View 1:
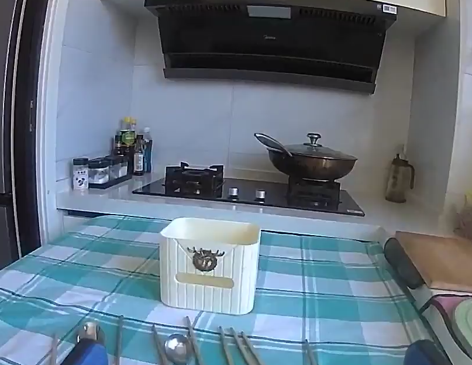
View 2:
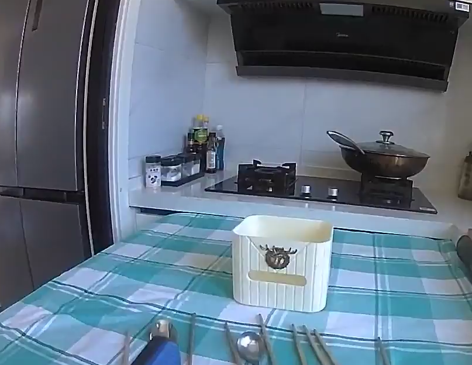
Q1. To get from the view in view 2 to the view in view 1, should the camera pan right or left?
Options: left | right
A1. right

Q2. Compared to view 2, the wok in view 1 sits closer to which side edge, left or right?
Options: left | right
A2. left

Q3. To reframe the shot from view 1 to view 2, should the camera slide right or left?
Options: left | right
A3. left

